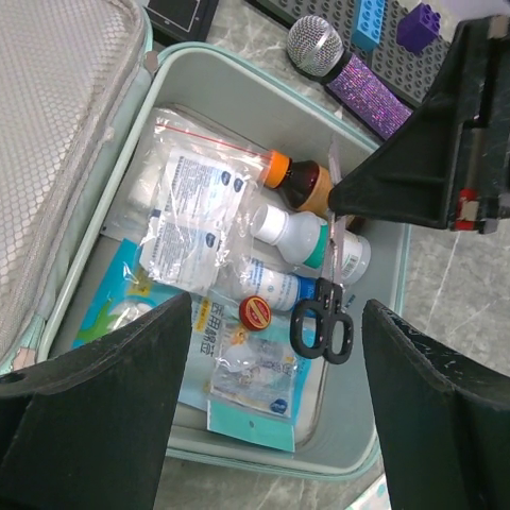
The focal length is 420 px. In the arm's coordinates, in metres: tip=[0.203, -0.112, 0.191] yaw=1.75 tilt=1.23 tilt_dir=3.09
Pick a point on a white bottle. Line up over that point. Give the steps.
White bottle: at (298, 234)
Going straight down, the gripper lands at: (143, 340)
Error right in the image ≈ 0.098 m
Error up in the image ≈ 0.086 m
Image right, in the arm's axes = (cos(yaw), sin(yaw)) = (cos(1.75), sin(1.75)) = (-0.178, 0.984)
Image up, in the arm's axes = (-sin(yaw), cos(yaw)) = (-0.984, -0.178)
Move = error right · image right + error up · image up = 0.098 · (-0.178, 0.984) + 0.086 · (-0.984, -0.178) = (-0.102, 0.081) m
Goal = tip + move = (0.203, -0.112) + (-0.102, 0.081) = (0.101, -0.031) m
Length of the move = √((-0.102)² + 0.081²) = 0.130 m
Lined up to begin with (within 0.02 m)? 0.130 ≥ 0.02, so no
